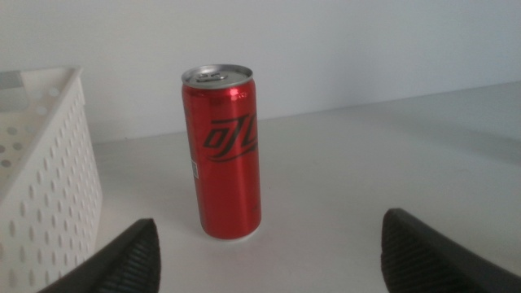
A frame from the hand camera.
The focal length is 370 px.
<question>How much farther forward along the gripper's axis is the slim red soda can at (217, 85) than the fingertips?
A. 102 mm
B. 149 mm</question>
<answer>B. 149 mm</answer>
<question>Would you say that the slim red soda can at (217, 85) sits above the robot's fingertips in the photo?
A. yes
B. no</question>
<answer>A. yes</answer>
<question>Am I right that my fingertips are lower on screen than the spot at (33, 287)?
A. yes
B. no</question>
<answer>B. no</answer>
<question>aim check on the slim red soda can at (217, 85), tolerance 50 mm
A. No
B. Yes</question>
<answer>B. Yes</answer>
